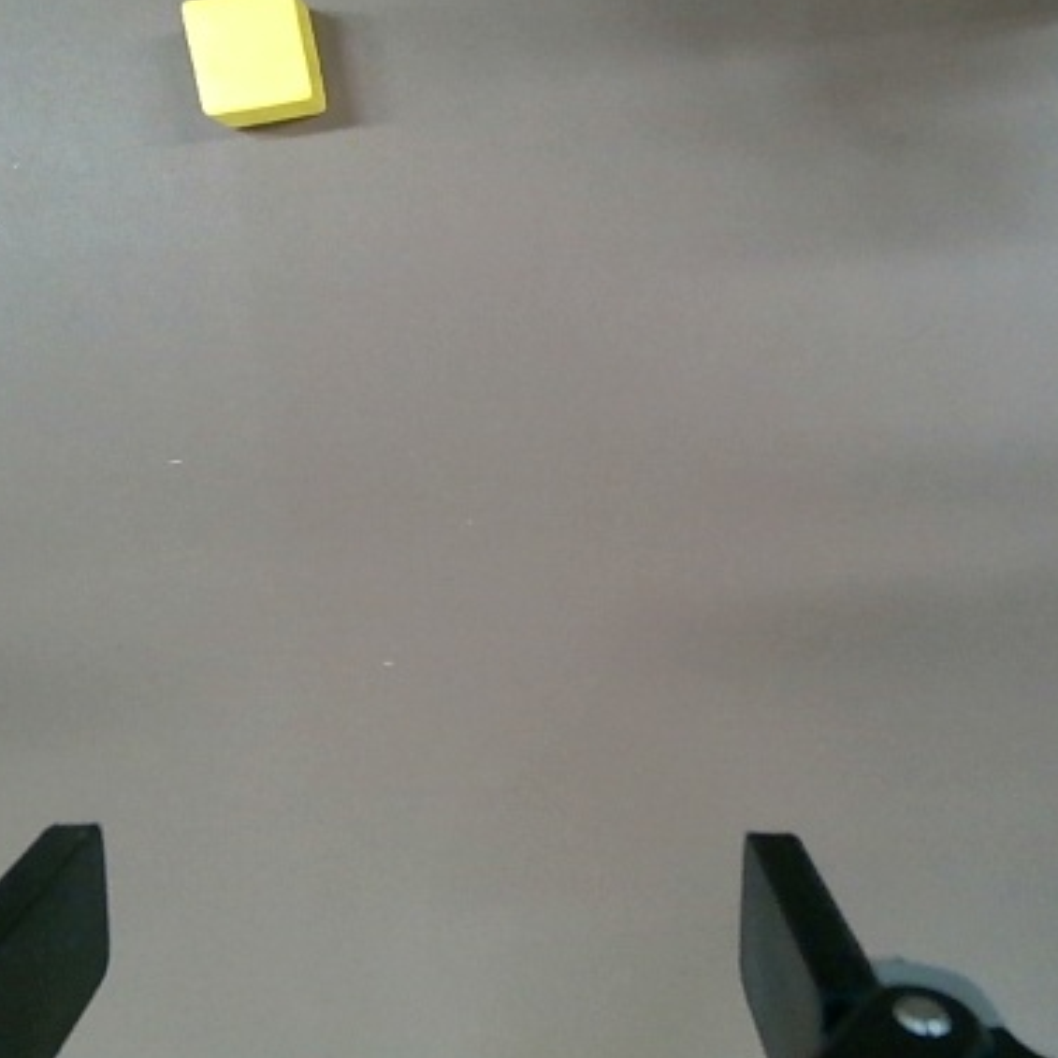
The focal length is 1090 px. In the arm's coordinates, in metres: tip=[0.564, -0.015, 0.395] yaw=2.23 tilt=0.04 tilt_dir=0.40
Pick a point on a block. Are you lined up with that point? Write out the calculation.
Block: pixel (251, 60)
Going straight down, the gripper lands at: (486, 457)
Gap right in the picture ≈ -0.099 m
Gap up in the picture ≈ 0.186 m
Picture right, in the arm's axes = (cos(yaw), sin(yaw)) = (cos(2.23), sin(2.23)) = (-0.612, 0.790)
Picture up, in the arm's axes = (-sin(yaw), cos(yaw)) = (-0.790, -0.612)
Move = gap right × picture right + gap up × picture up = -0.099 × (-0.612, 0.790) + 0.186 × (-0.790, -0.612) = (-0.086, -0.192) m
New position = tip + move = (0.564, -0.015) + (-0.086, -0.192) = (0.478, -0.207) m
Distance to move = √((-0.086)² + (-0.192)²) = 0.210 m
Lined up (within 0.02 m)? 0.210 ≥ 0.02, so no
